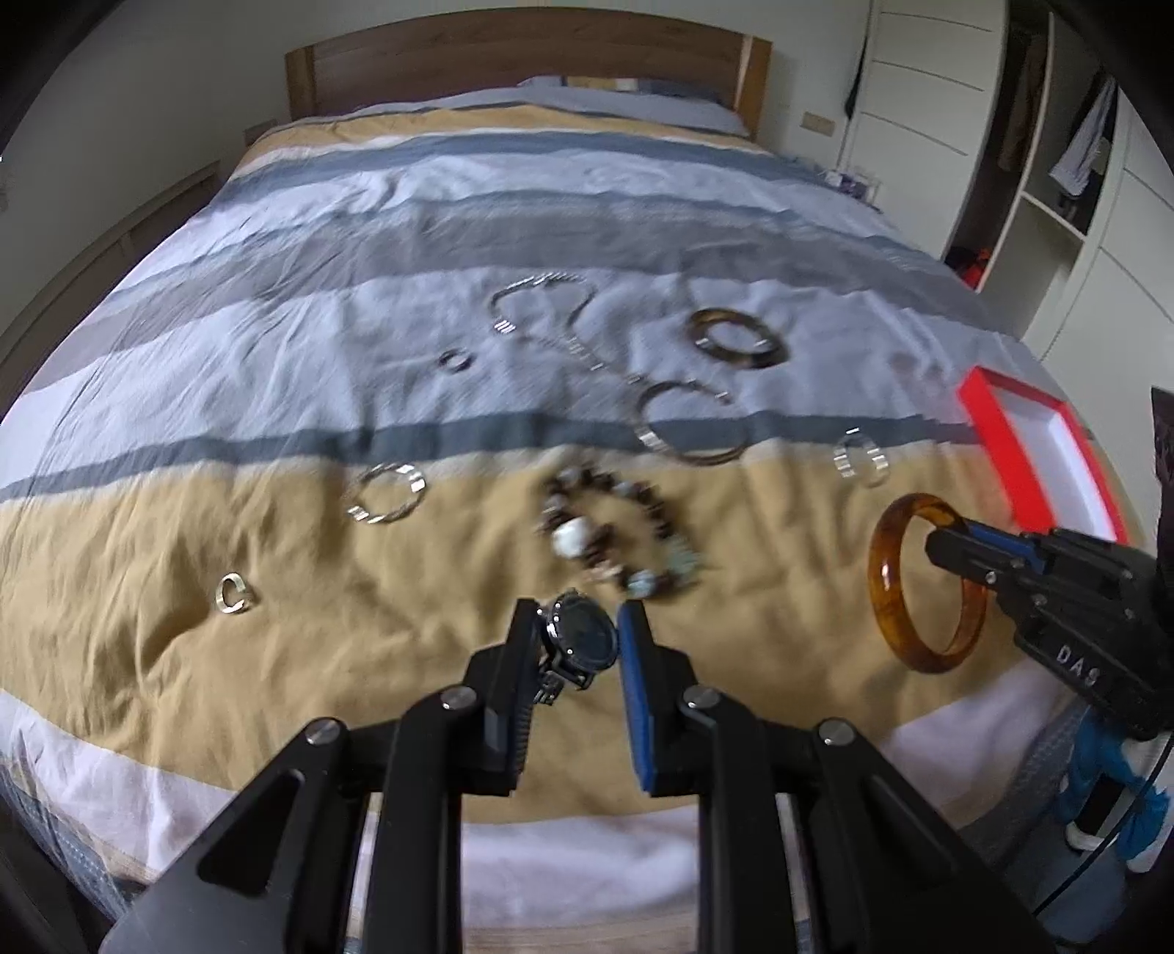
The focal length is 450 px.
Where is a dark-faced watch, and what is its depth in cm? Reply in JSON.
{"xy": [577, 630], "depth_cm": 10.7}
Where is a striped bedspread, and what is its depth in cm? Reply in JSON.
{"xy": [312, 385], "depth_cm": 24.5}
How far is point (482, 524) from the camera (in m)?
0.202
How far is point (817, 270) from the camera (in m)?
0.406
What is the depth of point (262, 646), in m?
0.152
